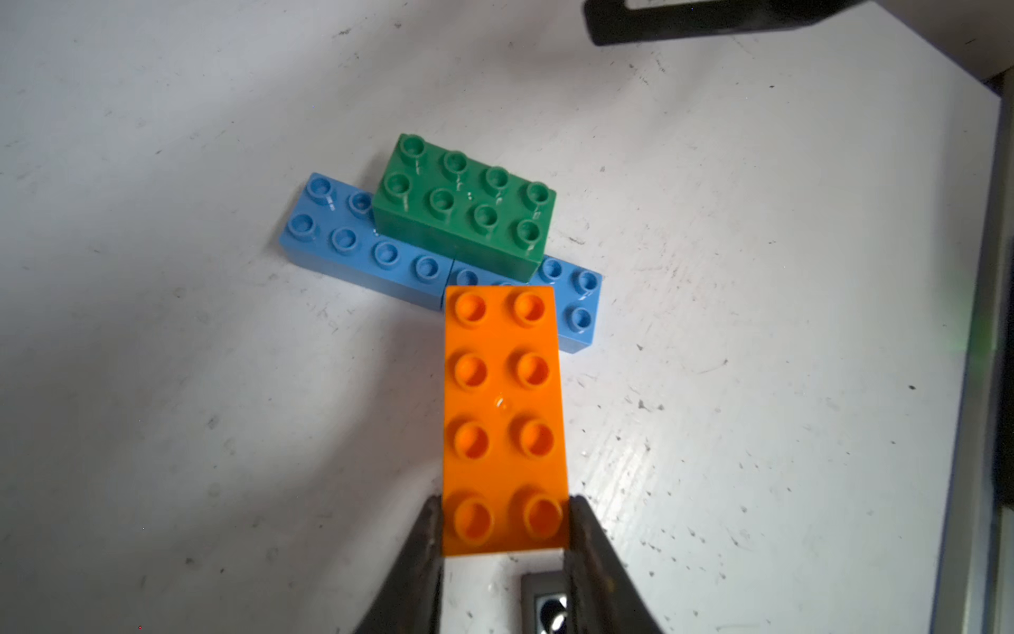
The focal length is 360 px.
Operator: Under the convention that brightness falls off with distance from the lens in a depth image, which object shows up more brightly, the dark green brick at 459,207 or the orange oblong plastic brick at 505,452?
A: the orange oblong plastic brick
B: the dark green brick
Robot: A
Operator: Suppose the blue brick at 329,241 was accidentally set down in the orange oblong plastic brick at 505,452's spot. To return it, should it go right or left in this view?
A: left
B: right
Robot: A
Operator: In this photo, which edge of the orange oblong plastic brick at 505,452 faces toward the blue brick at 329,241: right or left?
A: right
B: left
Robot: B
Operator: A scan reads the image's pixels row by row starting from the top. Which does it reach first, the blue brick at 329,241 or the orange oblong plastic brick at 505,452?
A: the orange oblong plastic brick
B: the blue brick
Robot: B
